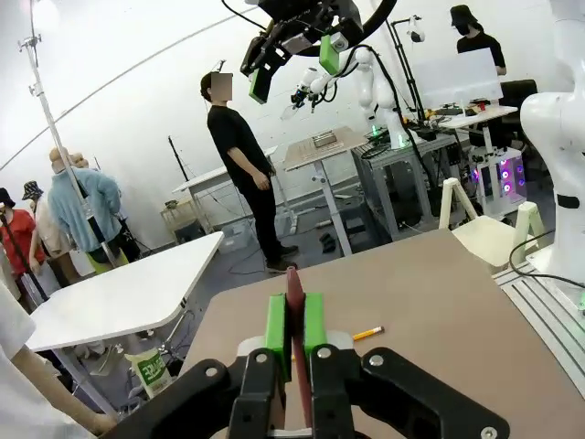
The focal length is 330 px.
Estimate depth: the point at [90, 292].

Approx. 123.1 cm.

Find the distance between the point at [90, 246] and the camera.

Approx. 232.5 cm.

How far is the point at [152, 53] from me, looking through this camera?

Approx. 371.0 cm.

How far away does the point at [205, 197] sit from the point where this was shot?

Approx. 426.0 cm.

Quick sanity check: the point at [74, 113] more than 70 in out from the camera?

Yes.

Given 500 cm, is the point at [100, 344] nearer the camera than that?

Yes.

